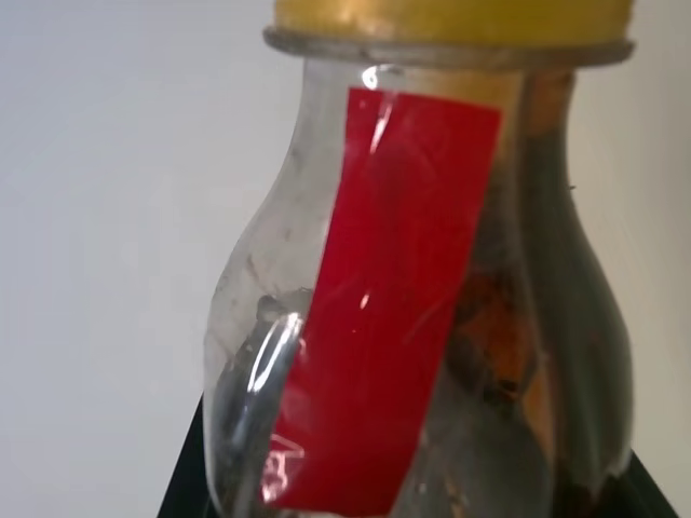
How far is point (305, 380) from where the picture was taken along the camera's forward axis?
0.227 feet

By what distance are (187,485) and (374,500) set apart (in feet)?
0.094

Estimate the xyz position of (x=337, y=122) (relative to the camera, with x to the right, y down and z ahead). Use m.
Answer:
(-0.004, -0.056, 0.172)

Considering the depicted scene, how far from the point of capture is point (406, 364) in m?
0.076

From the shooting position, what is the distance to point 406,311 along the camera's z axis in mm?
97

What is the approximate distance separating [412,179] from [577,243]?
2.97 inches

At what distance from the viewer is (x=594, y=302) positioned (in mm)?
175

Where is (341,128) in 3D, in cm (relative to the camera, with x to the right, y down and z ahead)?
(-0.2, -5.3, 17.0)

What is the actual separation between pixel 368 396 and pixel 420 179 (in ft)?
0.313

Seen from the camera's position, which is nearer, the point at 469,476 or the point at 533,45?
the point at 469,476

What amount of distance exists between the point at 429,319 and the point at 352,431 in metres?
0.040

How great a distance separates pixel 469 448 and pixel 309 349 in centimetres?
3.2

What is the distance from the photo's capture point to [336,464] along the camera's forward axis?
57 millimetres

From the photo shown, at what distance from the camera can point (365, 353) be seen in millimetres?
76

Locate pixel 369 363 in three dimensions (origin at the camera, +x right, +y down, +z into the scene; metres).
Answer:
(0.004, 0.017, 0.073)

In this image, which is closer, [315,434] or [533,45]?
[315,434]

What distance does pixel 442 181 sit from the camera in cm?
14.6

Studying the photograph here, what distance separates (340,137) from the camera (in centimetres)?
16.9

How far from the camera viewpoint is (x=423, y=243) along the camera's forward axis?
0.124 m

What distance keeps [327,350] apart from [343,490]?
0.026 m
